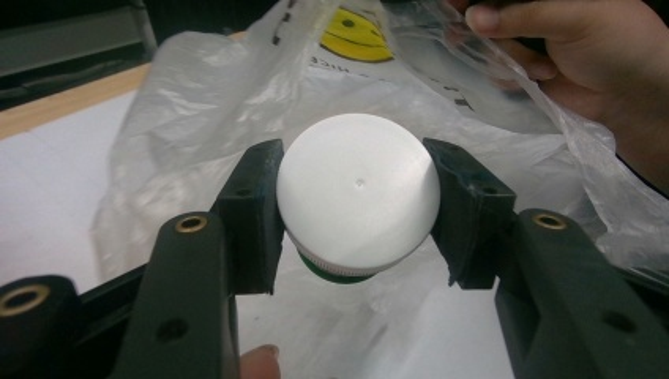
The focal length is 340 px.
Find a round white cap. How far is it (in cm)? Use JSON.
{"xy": [358, 183], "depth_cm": 9.5}
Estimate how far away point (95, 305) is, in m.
0.065
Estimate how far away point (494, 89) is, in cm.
23.1
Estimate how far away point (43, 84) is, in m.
1.437
